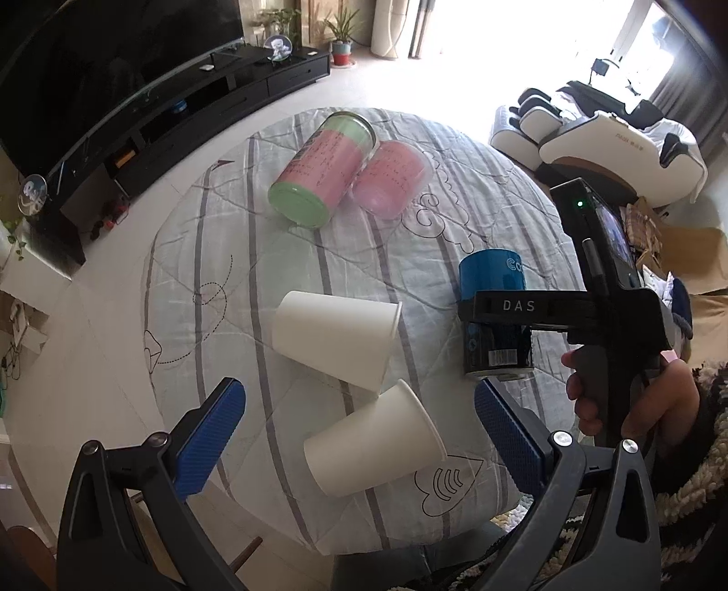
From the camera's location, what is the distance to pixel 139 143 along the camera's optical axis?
3.019 ft

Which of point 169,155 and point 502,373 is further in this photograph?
point 169,155

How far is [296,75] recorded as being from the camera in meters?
1.39

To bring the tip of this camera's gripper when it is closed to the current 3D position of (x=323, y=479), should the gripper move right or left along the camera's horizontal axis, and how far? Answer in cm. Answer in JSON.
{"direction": "left", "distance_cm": 2.3}

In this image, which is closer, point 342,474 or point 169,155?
point 342,474

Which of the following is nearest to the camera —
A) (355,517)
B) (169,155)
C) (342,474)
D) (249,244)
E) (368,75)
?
(342,474)

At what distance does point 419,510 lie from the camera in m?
0.20

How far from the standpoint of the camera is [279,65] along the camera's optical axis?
126.6cm

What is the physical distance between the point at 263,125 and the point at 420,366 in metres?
1.67

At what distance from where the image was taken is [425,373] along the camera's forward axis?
243 millimetres

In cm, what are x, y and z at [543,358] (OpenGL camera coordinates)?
(20.5, -6.6, -25.5)

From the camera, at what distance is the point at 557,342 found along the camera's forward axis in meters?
0.26

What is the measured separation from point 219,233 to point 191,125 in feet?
4.63

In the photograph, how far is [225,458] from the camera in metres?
0.20

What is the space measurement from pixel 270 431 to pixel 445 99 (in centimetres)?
226.1

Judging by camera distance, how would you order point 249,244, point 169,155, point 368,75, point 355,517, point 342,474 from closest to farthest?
1. point 342,474
2. point 355,517
3. point 249,244
4. point 169,155
5. point 368,75

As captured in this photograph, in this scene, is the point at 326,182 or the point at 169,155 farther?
the point at 169,155

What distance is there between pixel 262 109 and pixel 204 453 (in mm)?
1930

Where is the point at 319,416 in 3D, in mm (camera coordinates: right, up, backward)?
(-33, -100, -224)

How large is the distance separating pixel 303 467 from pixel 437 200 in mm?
318

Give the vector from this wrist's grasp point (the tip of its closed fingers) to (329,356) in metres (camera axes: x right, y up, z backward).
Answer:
(-0.019, -0.005, -0.062)

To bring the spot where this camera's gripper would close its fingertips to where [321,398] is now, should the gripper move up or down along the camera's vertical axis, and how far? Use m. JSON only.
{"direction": "down", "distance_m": 0.051}

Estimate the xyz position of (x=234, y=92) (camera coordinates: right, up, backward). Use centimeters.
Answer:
(-70.0, 117.6, -115.2)

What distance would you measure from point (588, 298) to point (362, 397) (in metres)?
0.19

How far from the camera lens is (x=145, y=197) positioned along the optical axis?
113.9 centimetres

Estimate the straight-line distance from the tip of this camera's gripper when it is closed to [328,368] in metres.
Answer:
0.07

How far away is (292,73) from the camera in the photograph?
1.35 meters
